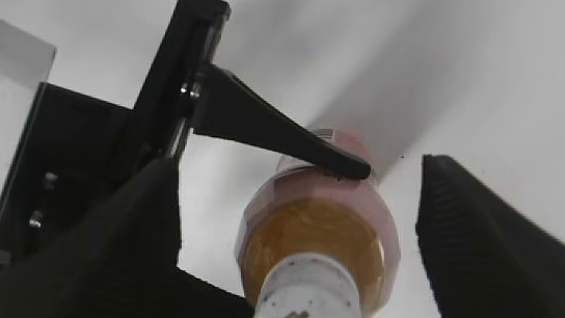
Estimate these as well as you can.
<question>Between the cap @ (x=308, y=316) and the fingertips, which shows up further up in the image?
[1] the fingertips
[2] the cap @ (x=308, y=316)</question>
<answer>[1] the fingertips</answer>
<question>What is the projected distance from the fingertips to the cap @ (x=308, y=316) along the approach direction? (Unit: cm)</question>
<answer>1.1cm</answer>
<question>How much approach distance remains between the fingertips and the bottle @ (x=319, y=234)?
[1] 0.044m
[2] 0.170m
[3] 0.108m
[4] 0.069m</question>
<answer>[1] 0.044m</answer>
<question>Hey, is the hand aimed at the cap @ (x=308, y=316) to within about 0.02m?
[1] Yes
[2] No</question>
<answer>[2] No</answer>
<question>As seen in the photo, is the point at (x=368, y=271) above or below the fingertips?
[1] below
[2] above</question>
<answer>[1] below</answer>
